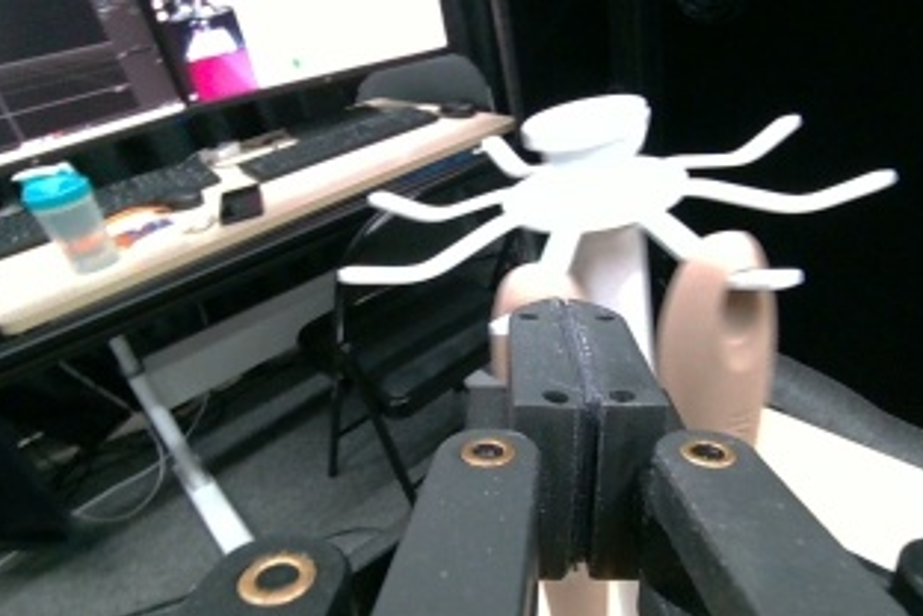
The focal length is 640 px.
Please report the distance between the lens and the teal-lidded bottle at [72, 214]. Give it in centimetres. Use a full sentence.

The teal-lidded bottle at [72, 214] lies at roughly 99.1 cm from the camera.

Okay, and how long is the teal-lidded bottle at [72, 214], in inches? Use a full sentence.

The span of the teal-lidded bottle at [72, 214] along its longest direction is 6.3 in.

